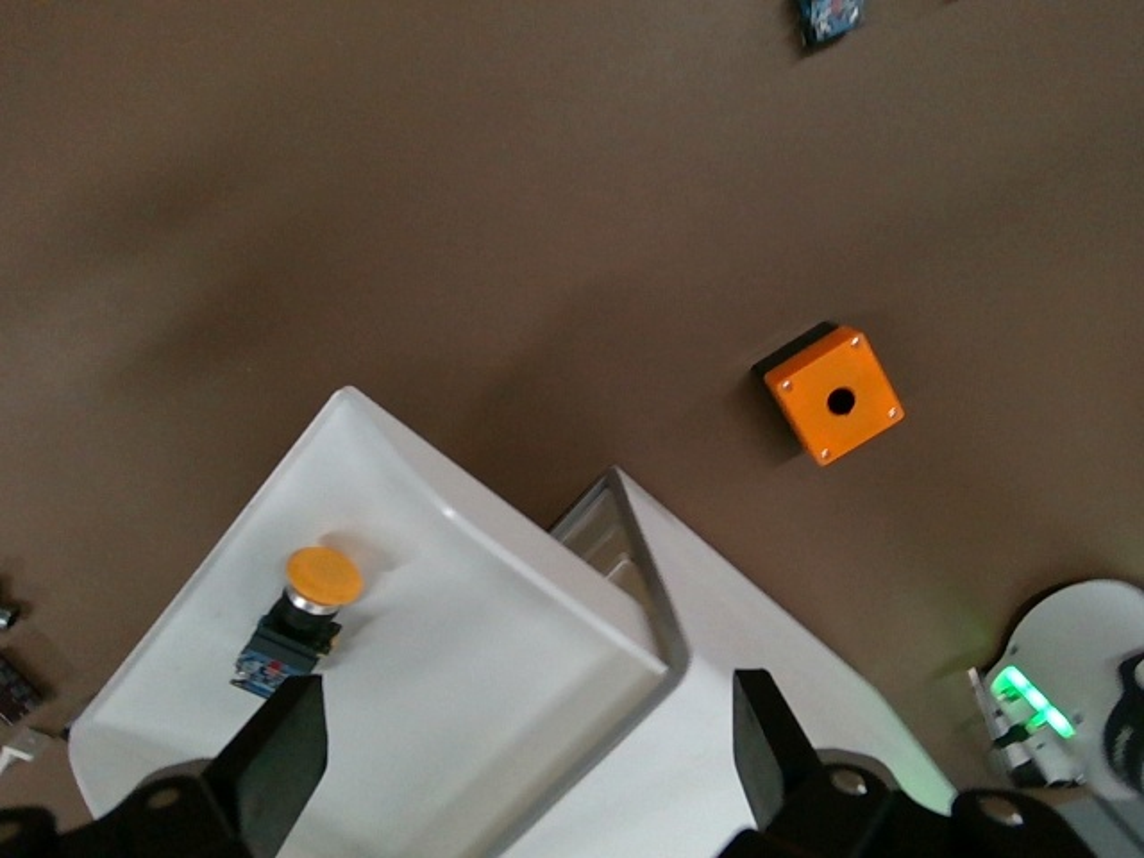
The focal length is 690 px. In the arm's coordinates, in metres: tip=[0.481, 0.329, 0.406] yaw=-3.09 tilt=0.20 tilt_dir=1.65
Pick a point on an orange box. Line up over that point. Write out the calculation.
Orange box: pixel (835, 397)
Spot straight below the gripper: (554, 348)
Error right in the image: about 0.214 m
Error up in the image: about -0.030 m
Image right, in the arm's axes = (cos(yaw), sin(yaw)) = (cos(-3.09), sin(-3.09)) = (-0.999, -0.052)
Image up, in the arm's axes = (-sin(yaw), cos(yaw)) = (0.052, -0.999)
Move = error right * image right + error up * image up = 0.214 * (-0.999, -0.052) + (-0.030) * (0.052, -0.999) = (-0.215, 0.019) m
New position = tip + move = (0.481, 0.329) + (-0.215, 0.019) = (0.266, 0.348) m
Length of the move = sqrt((-0.215)^2 + 0.019^2) = 0.216 m
Lined up already (within 0.02 m)? 0.216 >= 0.02, so no
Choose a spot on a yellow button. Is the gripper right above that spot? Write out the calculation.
Yellow button: pixel (324, 576)
Spot straight below the gripper: (554, 348)
Error right in the image: about -0.114 m
Error up in the image: about -0.066 m
Image right, in the arm's axes = (cos(yaw), sin(yaw)) = (cos(-3.09), sin(-3.09)) = (-0.999, -0.052)
Image up, in the arm's axes = (-sin(yaw), cos(yaw)) = (0.052, -0.999)
Move = error right * image right + error up * image up = -0.114 * (-0.999, -0.052) + (-0.066) * (0.052, -0.999) = (0.110, 0.072) m
New position = tip + move = (0.481, 0.329) + (0.110, 0.072) = (0.591, 0.401) m
Length of the move = sqrt(0.110^2 + 0.072^2) = 0.131 m
Lined up (within 0.02 m)? 0.131 >= 0.02, so no
